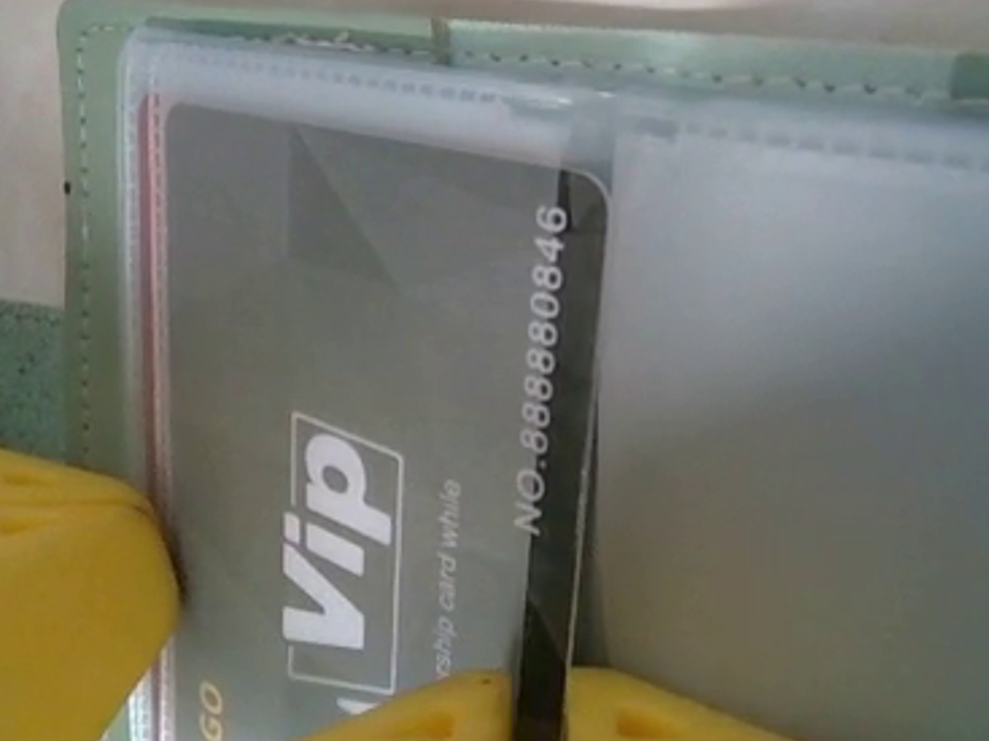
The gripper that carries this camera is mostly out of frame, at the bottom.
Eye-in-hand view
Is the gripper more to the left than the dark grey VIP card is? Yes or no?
No

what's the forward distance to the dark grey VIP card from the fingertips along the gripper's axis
0.017 m

